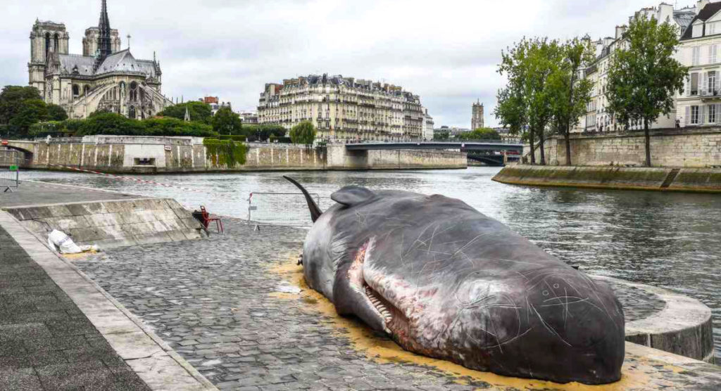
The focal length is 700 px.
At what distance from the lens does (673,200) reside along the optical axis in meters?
41.0

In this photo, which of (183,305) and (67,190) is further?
(67,190)

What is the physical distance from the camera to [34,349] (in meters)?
5.93

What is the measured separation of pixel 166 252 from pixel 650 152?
173 feet

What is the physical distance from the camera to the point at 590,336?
5.57 metres

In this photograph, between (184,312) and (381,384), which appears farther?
(184,312)

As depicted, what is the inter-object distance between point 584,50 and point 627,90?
17.4 meters

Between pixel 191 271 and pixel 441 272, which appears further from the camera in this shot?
pixel 191 271

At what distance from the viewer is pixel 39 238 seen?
12461 mm

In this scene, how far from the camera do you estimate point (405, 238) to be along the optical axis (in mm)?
7562

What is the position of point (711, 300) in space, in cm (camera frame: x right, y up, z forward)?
(639, -192, 1281)

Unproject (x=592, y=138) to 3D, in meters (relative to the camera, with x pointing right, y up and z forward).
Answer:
(21.35, 5.28, 64.75)

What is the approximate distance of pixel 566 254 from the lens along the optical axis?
19.1 metres

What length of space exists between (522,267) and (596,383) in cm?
110

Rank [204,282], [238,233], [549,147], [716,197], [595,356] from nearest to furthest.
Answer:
[595,356], [204,282], [238,233], [716,197], [549,147]

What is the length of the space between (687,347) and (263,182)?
2273 inches

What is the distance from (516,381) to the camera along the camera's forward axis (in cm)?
582

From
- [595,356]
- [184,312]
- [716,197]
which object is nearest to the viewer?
[595,356]

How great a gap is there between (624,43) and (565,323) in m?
74.4

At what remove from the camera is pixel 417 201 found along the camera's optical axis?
336 inches

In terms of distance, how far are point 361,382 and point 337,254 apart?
8.85 feet

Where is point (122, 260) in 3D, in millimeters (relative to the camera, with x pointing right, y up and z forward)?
(-4241, -1162, 12555)

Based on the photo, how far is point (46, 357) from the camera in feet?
18.7
